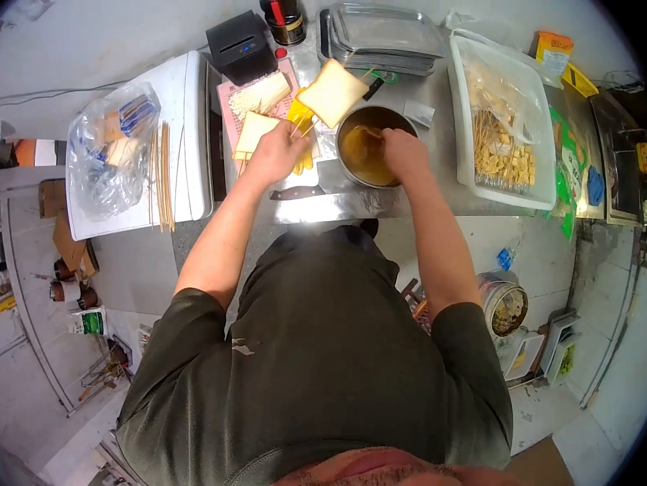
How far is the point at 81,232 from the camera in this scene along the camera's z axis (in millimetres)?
575

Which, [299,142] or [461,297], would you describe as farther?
[299,142]

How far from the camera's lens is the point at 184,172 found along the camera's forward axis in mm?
556

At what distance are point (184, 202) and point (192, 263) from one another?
1.090 ft

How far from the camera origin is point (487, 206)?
0.57m

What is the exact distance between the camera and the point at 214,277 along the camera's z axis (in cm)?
32.7

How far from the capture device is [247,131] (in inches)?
20.31

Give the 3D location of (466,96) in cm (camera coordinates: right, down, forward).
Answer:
(32.7, -32.6, 41.8)

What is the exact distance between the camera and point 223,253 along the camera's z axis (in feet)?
1.12

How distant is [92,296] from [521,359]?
12.095ft

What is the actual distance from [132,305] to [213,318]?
195.9 centimetres

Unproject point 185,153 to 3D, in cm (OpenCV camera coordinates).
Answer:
(-35.2, -23.9, 54.7)

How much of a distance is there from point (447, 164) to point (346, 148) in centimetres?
26.6

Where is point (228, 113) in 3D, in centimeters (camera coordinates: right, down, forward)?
(-23.9, -34.5, 55.8)

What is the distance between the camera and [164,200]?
57.3 cm

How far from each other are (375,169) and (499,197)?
1.015 feet

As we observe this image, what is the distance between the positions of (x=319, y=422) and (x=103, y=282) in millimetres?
2260

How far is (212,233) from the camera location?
0.34 meters

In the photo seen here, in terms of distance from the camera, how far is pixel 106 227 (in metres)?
0.58
